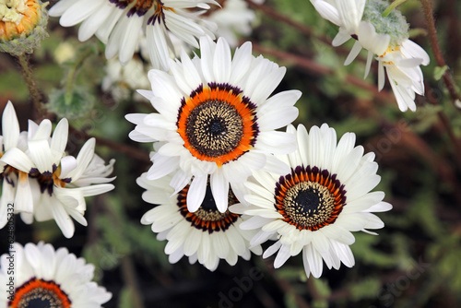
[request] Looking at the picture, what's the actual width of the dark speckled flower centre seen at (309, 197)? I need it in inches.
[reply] 1.1 inches
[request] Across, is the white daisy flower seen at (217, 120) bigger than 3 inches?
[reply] no
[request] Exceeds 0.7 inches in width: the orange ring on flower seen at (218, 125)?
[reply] yes
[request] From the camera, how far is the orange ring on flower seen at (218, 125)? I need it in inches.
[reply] 11.7 inches
